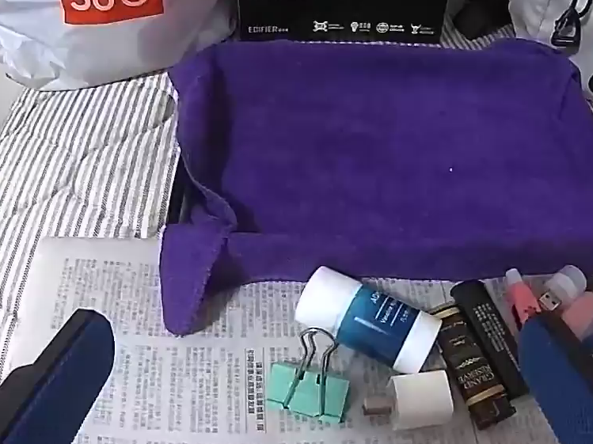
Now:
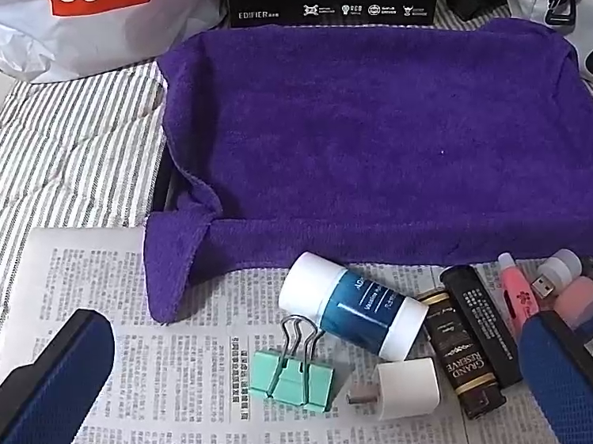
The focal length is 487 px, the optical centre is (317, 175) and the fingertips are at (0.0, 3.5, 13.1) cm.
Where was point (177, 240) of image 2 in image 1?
[194, 252]
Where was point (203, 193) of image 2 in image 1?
[218, 206]
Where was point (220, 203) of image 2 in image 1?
[235, 216]
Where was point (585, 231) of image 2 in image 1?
[589, 247]
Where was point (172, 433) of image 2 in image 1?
out of view
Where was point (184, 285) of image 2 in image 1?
[200, 297]
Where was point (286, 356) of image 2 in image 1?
[303, 368]
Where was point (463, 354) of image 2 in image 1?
[474, 367]
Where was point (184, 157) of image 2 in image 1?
[198, 169]
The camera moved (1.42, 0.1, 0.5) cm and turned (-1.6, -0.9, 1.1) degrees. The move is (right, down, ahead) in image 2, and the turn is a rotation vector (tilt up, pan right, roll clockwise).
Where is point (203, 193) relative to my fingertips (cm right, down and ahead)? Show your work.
In image 1: (218, 206)
Lens distortion: small
With the camera's turn undone = (218, 206) rotated by (1.6, 0.9, -1.1) degrees = (227, 194)
Shift in x = 227 - 203 = 24 px
Pixels from centre = 227 - 317 = -90 px
Depth = (focal length * move right - pixels from centre * move ahead) / shift = (487 * 1.42 - (-90) * 0.5) / 24 = (691.54 - (-45)) / 24 = 736.54 / 24 = 30.7 cm
Right of the camera = (x - centre x) * depth / focal length = (203 - 317) * 30.7 / 487 = -7.2 cm
Down from the camera = (y - centre y) * depth / focal length = (193 - 175) * 30.7 / 487 = 1.1 cm
Offset = (right, down, depth) - fingertips = (-7.2, 1.1, 30.7) - (0.0, 3.5, 13.1) = (-7.2, -2.4, 17.6) cm
If I closed now, would that point be between the fingertips? no
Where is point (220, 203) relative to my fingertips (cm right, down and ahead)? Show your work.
In image 1: (235, 216)
Lens distortion: small
With the camera's turn undone = (235, 216) rotated by (1.6, 0.9, -1.1) degrees = (244, 204)
Shift in x = 244 - 220 = 24 px
Pixels from centre = 244 - 317 = -73 px
Depth = (focal length * move right - pixels from centre * move ahead) / shift = (487 * 1.42 - (-73) * 0.5) / 24 = (691.54 - (-36.5)) / 24 = 728.04 / 24 = 30.3 cm
Right of the camera = (x - centre x) * depth / focal length = (220 - 317) * 30.3 / 487 = -6.0 cm
Down from the camera = (y - centre y) * depth / focal length = (203 - 175) * 30.3 / 487 = 1.7 cm
Offset = (right, down, depth) - fingertips = (-6.0, 1.7, 30.3) - (0.0, 3.5, 13.1) = (-6.0, -1.8, 17.2) cm
If I closed now, would that point be between the fingertips? no
